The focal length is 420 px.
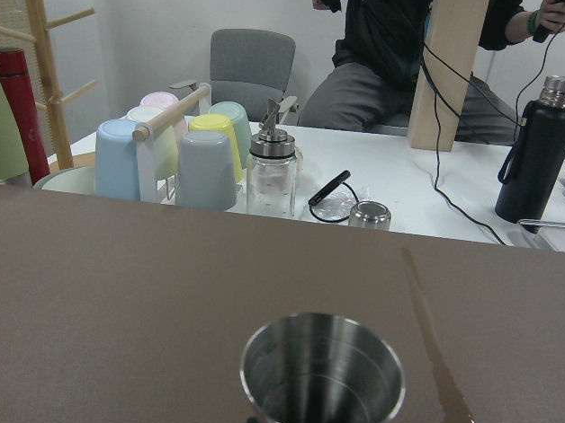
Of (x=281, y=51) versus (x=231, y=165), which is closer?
(x=231, y=165)

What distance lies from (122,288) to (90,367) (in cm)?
7.7

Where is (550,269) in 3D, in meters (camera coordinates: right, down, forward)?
(0.246, 0.054, 0.383)

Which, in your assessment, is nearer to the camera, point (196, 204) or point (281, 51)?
point (196, 204)

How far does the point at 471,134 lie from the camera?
1170 millimetres

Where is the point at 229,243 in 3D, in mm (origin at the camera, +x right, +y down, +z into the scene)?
(-49, 30, 391)

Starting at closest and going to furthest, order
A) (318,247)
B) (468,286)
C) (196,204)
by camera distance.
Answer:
(468,286) → (318,247) → (196,204)

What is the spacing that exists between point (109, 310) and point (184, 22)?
209.7 cm

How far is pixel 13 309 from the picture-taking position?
29.8 cm

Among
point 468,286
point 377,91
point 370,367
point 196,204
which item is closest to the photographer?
point 370,367

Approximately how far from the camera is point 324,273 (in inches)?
14.12

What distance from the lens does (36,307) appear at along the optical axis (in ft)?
0.99

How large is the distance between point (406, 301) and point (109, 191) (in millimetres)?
362

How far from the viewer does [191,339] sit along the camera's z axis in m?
0.28

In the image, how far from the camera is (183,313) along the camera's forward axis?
1.001ft

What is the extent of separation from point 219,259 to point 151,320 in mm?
87

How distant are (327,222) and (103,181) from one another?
1.045ft

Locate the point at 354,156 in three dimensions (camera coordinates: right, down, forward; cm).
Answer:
(15.8, -12.0, 91.7)

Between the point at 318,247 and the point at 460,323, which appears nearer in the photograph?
the point at 460,323

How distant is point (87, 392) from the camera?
24.3 cm

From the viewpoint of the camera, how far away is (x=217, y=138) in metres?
0.48

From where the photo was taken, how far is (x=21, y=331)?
0.28 meters

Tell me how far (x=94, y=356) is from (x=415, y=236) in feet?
1.00
